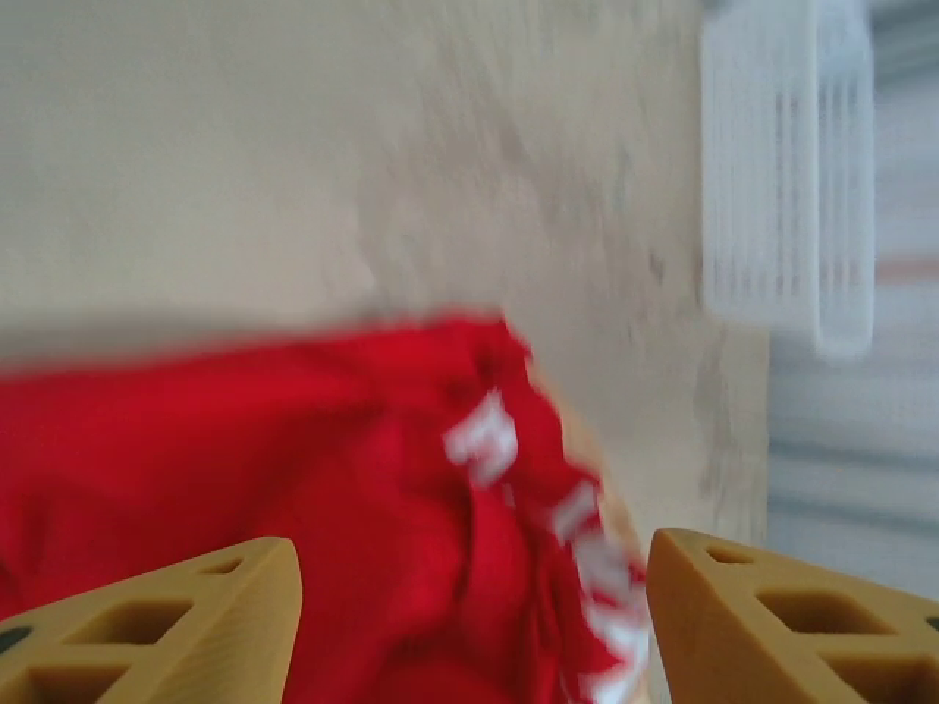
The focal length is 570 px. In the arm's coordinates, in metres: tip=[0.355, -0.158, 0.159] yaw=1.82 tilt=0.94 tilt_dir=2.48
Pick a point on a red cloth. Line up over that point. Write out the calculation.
Red cloth: pixel (344, 446)
Going straight down, the gripper lands at: (175, 472)
Offset right in the picture: about 0.053 m
Offset up in the picture: about 0.005 m
Picture right, in the arm's axes = (cos(yaw), sin(yaw)) = (cos(1.82), sin(1.82)) = (-0.247, 0.969)
Picture up, in the arm's axes = (-sin(yaw), cos(yaw)) = (-0.969, -0.247)
Move = offset right * picture right + offset up * picture up = 0.053 * (-0.247, 0.969) + 0.005 * (-0.969, -0.247) = (-0.018, 0.050) m
Goal = tip + move = (0.355, -0.158) + (-0.018, 0.050) = (0.337, -0.108) m
Length of the move = sqrt((-0.018)^2 + 0.050^2) = 0.053 m
Lined up before the move (within 0.02 m)? 0.053 >= 0.02, so no
